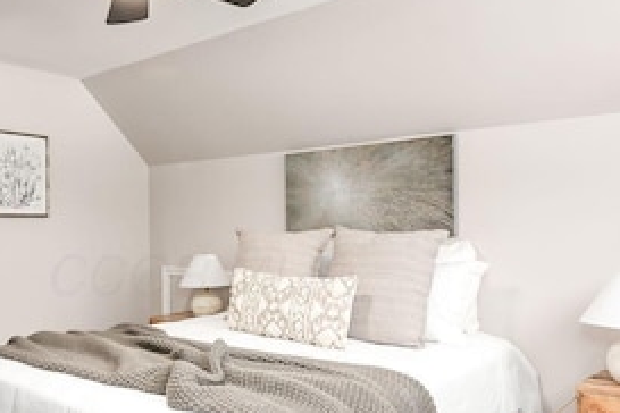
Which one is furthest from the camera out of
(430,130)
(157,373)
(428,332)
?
(430,130)

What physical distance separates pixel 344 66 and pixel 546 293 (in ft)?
4.84

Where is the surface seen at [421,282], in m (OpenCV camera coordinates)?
(0.47, 0.35, 2.97)

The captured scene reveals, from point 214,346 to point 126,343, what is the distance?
0.44m

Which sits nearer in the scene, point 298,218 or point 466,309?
point 466,309

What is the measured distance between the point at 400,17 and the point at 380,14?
0.29ft

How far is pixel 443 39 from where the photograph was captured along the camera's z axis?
3.05m

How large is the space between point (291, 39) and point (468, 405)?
1.92 m

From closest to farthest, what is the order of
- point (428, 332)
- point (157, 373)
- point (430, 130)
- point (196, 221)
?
point (157, 373) → point (428, 332) → point (430, 130) → point (196, 221)

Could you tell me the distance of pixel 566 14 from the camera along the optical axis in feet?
9.13

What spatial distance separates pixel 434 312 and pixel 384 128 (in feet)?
3.71

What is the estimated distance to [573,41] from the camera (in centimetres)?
287

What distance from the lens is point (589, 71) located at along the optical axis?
2982 millimetres

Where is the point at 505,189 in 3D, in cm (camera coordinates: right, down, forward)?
(92, -6, 337)

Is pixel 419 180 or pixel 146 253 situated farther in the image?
pixel 146 253

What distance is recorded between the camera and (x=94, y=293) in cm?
436

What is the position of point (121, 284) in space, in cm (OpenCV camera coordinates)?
(-143, 59, 458)

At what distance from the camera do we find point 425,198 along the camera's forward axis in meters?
3.56

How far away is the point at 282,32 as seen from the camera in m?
3.30

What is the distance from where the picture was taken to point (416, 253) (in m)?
3.04

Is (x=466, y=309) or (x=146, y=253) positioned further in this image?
(x=146, y=253)

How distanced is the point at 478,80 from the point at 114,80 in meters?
2.23

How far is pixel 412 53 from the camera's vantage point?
3184 millimetres
